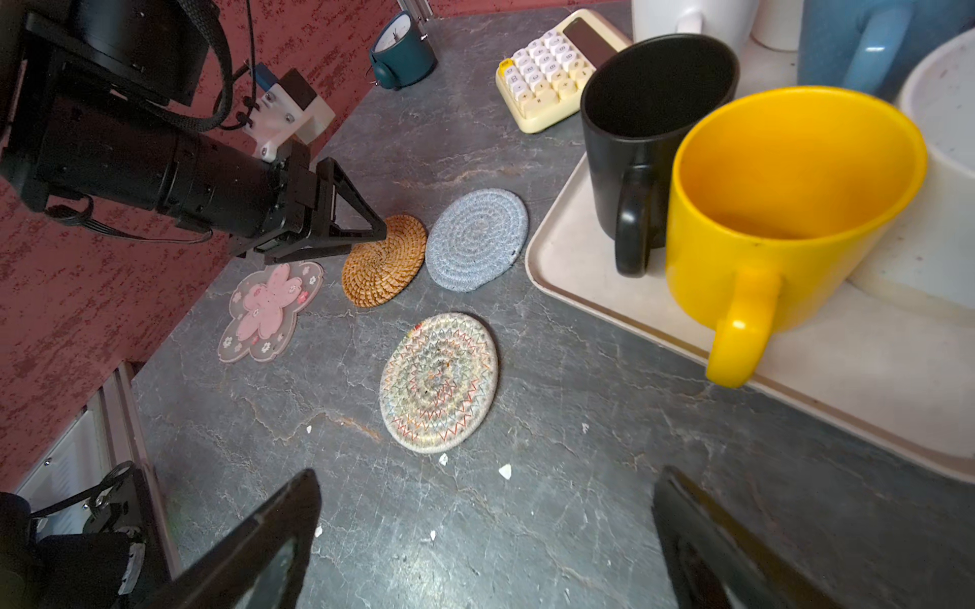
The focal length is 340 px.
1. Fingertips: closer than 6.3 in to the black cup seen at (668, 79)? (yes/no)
No.
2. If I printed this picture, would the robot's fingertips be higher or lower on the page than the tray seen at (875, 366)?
Lower.
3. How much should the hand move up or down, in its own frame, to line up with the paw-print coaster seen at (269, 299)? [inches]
Down 4.2 in.
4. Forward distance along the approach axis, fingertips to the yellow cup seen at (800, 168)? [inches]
4.5 in.
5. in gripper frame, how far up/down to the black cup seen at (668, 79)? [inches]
Up 4.1 in.
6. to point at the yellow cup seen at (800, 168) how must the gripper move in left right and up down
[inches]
Right 6.3 in, then up 2.5 in.
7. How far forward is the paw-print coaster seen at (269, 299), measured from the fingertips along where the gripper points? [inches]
12.4 in.
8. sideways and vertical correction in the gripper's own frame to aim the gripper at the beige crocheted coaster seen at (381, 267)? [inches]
Left 4.0 in, then down 2.0 in.
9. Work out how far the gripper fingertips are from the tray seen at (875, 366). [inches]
8.7 in.
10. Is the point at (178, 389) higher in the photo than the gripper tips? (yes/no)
Yes.
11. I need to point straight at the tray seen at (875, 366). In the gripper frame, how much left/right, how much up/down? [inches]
Right 8.1 in, then down 0.9 in.
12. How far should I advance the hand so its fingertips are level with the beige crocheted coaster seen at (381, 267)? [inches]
10.9 in.
